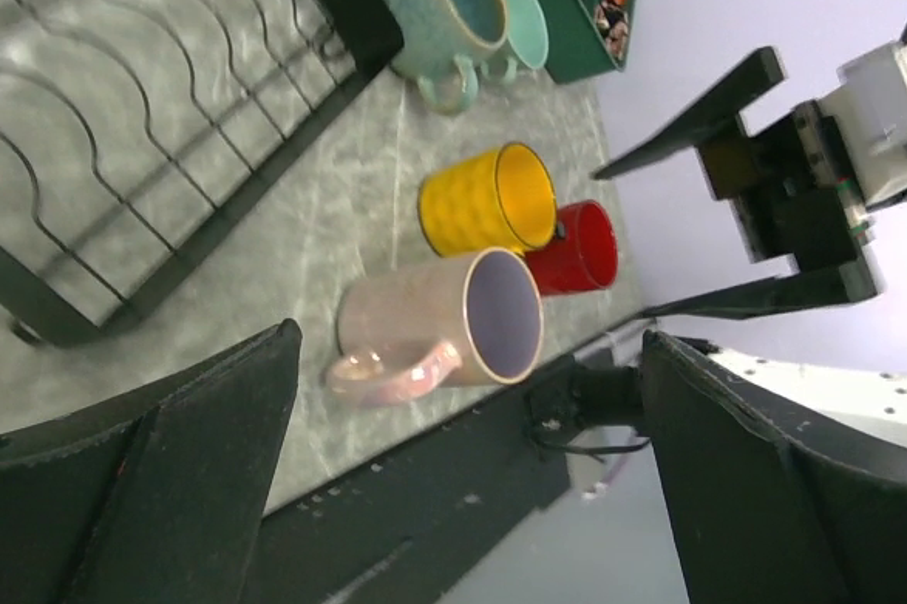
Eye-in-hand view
> How far do the arm's fingertips sit from the rack at x=190, y=36? I need it in centimeters.
31.9 centimeters.
> What is the remaining forward travel for the fingers to reach the red cup at x=578, y=263? I need it in centimeters.
27.3 centimeters.
> left or right of the jaws: the red cup at x=578, y=263
Right.
> Measure how far the yellow cup at x=496, y=198 is from the gripper's fingertips. I need it in centimeters.
31.4 centimeters.
